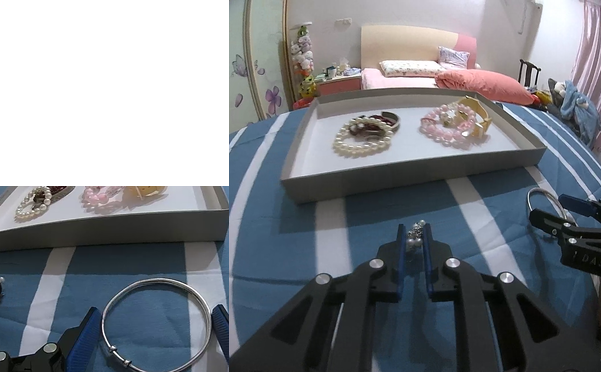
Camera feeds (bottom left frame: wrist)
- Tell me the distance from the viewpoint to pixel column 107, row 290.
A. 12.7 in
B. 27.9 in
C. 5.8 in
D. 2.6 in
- C
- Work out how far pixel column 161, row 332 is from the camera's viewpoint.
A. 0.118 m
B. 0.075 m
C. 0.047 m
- A
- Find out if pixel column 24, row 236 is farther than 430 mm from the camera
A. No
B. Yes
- A
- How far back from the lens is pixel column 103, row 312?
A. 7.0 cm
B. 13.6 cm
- B
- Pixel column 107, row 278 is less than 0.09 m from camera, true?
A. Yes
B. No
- B
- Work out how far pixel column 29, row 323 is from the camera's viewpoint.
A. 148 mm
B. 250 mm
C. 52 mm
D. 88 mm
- A
